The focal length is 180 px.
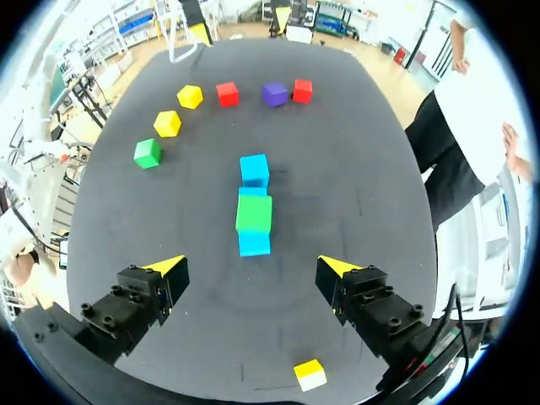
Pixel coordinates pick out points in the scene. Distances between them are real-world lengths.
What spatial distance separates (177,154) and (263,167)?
13.4 centimetres

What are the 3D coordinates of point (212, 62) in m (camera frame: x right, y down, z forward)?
(-0.114, -0.325, 0.330)

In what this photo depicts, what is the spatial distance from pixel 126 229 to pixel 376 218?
35.2 centimetres

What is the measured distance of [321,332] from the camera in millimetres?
159

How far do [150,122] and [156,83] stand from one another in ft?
0.50

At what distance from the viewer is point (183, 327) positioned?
0.519ft

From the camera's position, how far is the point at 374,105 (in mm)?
291

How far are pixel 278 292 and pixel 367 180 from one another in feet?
0.64

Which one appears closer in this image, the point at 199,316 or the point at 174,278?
the point at 174,278

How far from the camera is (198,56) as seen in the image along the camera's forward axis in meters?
0.35

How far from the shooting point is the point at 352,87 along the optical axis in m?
0.31

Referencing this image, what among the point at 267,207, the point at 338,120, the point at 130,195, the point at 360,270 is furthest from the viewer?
the point at 338,120

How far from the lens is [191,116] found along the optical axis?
0.27m

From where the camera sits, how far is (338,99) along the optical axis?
286mm

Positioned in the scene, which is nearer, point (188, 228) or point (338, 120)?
point (188, 228)

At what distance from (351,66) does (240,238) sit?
0.52m

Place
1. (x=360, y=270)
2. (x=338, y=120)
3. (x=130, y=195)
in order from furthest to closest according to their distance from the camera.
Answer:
(x=338, y=120) > (x=130, y=195) > (x=360, y=270)

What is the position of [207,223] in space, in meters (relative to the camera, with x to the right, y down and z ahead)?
(-0.062, 0.031, 0.206)

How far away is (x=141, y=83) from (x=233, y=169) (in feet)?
1.26

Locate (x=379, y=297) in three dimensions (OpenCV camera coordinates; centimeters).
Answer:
(5.1, 4.2, 5.4)

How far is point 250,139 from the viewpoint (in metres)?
0.25

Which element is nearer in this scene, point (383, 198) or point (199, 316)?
point (199, 316)

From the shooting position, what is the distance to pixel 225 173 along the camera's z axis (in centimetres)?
22.8
